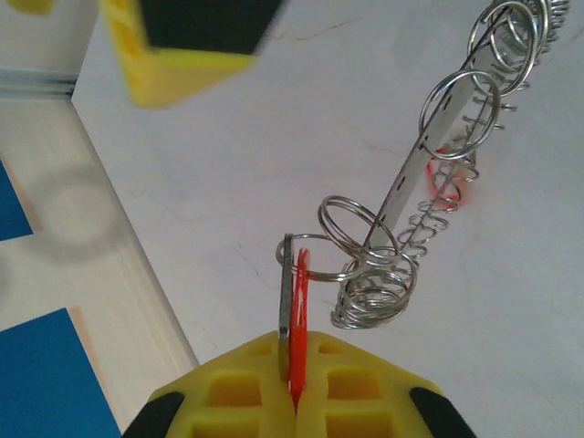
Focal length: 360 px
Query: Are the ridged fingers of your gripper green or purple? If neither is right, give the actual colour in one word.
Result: Yellow
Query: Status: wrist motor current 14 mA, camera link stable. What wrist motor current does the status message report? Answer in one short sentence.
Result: The wrist motor current is 14 mA.
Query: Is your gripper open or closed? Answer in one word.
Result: Closed
Query: Okay, the surface at [487, 58] versus the surface at [27, 24]: which one's closer to the camera?
Result: The surface at [487, 58]
Query: Check whether the table near [182, 228] lies at a greater depth than the surface at [495, 224].
Result: Yes
Query: Taking 100 centimetres as the threshold, is the surface at [178, 307] beyond it from the camera?
Result: No
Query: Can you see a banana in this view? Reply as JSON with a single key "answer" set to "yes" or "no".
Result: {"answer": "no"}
